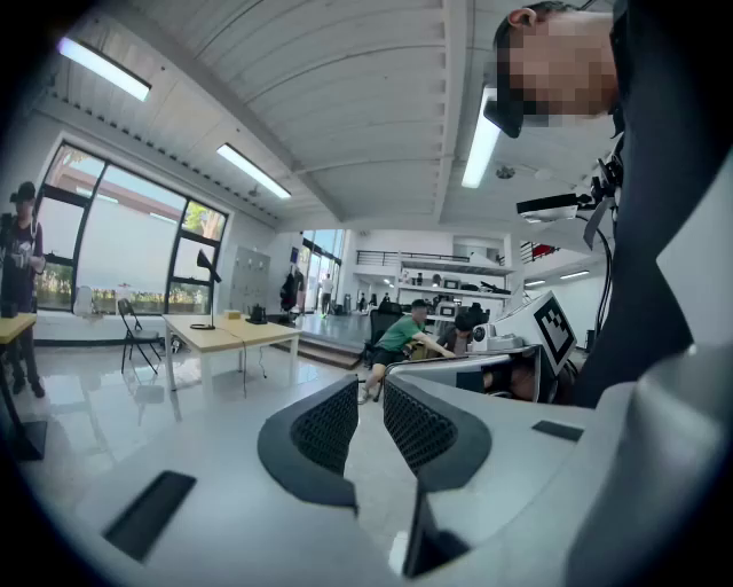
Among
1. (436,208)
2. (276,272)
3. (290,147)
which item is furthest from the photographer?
(276,272)

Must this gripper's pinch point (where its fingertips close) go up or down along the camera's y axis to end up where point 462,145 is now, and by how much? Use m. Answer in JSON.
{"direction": "up", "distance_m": 1.601}

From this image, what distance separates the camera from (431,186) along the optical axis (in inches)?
87.02

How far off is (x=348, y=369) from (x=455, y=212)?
3.23 metres

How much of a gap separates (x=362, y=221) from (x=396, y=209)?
0.74m

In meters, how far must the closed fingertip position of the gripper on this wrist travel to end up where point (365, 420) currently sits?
1.89

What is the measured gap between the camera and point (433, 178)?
2040mm

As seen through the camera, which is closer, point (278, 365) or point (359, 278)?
point (278, 365)

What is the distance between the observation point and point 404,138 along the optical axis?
1464 mm

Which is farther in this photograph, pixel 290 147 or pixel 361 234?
pixel 361 234

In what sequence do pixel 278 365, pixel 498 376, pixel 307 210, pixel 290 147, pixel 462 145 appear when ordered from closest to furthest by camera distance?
pixel 498 376, pixel 462 145, pixel 290 147, pixel 278 365, pixel 307 210

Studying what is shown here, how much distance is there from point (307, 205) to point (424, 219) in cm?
229.7

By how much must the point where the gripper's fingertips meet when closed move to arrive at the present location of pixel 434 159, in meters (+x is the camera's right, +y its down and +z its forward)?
(0.773, -1.619, 1.602)

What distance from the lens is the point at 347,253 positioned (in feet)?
17.95

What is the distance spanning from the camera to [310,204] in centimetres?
311.3

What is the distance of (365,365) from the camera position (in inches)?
110.40

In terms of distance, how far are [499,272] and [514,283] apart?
16.27 inches

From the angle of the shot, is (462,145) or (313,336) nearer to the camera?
(462,145)

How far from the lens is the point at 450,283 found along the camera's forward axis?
253.8 centimetres

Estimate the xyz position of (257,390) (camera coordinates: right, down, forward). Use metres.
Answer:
(-1.212, 1.076, 1.547)

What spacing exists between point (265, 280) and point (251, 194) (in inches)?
73.38

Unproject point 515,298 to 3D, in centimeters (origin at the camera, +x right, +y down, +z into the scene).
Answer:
(246.7, 12.5, 241.5)

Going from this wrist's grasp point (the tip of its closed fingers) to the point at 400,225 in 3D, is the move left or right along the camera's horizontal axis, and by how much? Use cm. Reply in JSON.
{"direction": "right", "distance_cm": 58.5}

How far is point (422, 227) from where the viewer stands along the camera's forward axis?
304.2 cm

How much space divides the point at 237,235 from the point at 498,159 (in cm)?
453.9

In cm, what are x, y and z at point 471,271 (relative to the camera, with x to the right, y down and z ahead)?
(166.5, -32.8, 259.1)

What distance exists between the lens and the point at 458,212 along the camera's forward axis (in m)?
2.75
